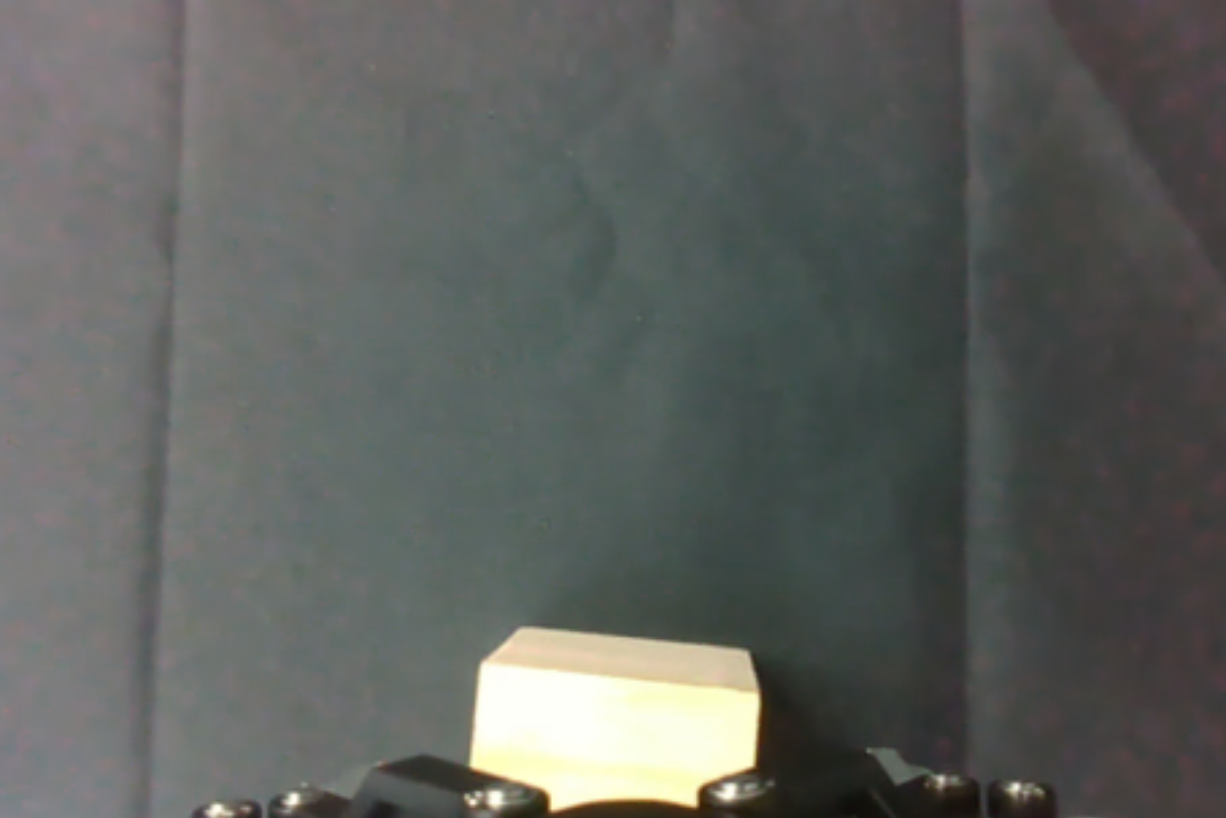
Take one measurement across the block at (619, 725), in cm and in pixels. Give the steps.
Real size ≈ 6.1 cm
Edge pixels: (475, 711), (757, 739)
Apparent size = √((757 − 475)² + (739 − 711)²) = 283 px
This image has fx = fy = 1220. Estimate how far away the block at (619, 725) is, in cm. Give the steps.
Distance from the camera = focal length × real size / apparent size = 1220 × 6.1 / 283 = 26.3 cm
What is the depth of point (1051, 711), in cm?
31.7
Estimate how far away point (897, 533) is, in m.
0.321
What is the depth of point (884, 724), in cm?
31.8
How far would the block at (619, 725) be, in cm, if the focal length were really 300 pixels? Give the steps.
Distance from the camera = focal length × real size / apparent size = 300 × 6.1 / 283 = 6.5 cm
